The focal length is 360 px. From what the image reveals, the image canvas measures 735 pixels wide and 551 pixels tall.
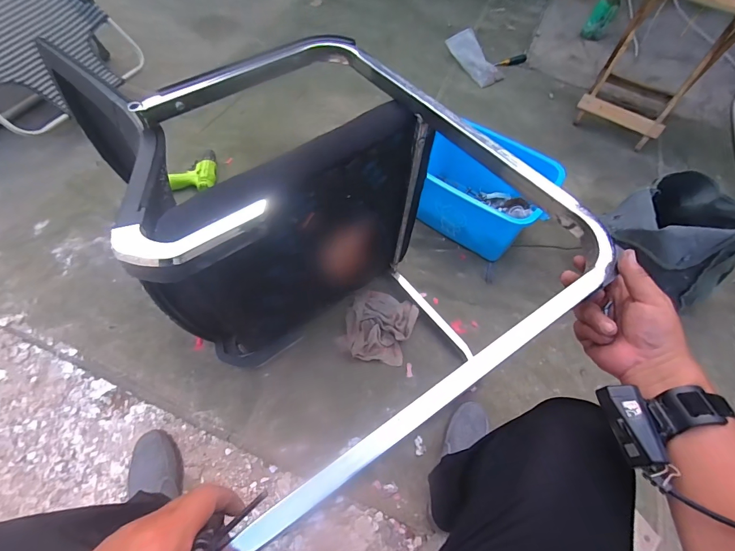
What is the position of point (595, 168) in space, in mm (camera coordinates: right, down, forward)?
(815, -383, 1297)

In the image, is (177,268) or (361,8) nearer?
(177,268)

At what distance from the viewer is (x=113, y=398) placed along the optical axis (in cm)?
82.5

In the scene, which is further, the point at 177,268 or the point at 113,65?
the point at 113,65

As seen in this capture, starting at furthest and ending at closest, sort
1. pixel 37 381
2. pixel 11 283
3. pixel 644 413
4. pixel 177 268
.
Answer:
1. pixel 11 283
2. pixel 37 381
3. pixel 177 268
4. pixel 644 413

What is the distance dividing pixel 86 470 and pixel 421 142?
930mm

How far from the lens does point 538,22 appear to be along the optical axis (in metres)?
1.819

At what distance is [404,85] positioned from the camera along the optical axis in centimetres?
55.9

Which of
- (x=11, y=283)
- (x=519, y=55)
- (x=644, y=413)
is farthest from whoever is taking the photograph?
(x=519, y=55)

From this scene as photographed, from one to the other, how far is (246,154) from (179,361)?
72.9cm

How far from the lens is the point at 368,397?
85.2 centimetres

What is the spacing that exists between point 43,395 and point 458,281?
103.9 centimetres

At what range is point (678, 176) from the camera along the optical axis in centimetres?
105.0

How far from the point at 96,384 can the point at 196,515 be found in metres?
0.756

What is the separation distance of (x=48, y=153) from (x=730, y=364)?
2.062 meters

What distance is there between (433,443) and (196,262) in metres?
0.619

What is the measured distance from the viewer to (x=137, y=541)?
24.1 centimetres

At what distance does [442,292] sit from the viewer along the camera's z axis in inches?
39.96

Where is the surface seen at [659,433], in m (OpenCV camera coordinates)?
(0.262, 0.142, 0.327)

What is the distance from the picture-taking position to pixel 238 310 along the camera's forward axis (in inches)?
26.86

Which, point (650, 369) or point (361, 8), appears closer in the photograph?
point (650, 369)

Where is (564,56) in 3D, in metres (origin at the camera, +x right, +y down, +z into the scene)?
(0.906, -1.005, 1.670)

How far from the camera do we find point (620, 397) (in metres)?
0.343
